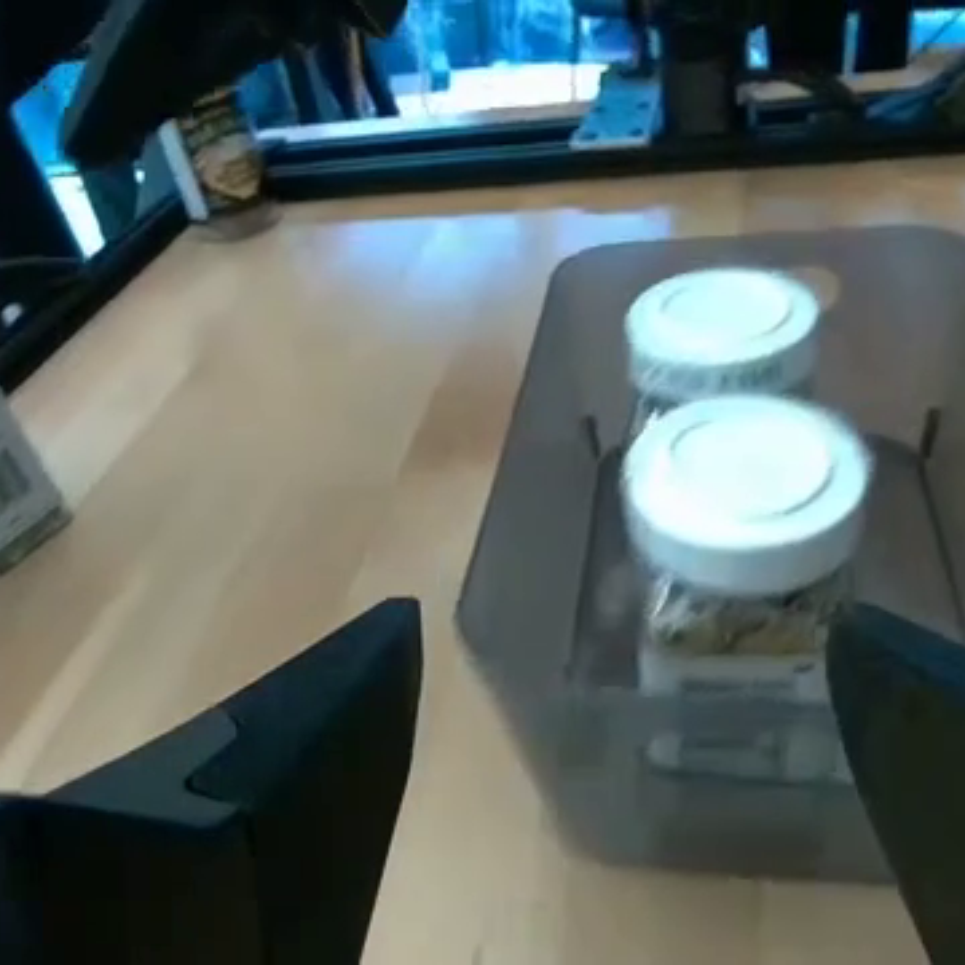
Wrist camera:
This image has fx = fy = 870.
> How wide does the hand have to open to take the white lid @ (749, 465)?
0.043 m
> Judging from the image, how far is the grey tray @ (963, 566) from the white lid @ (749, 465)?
0.150 m
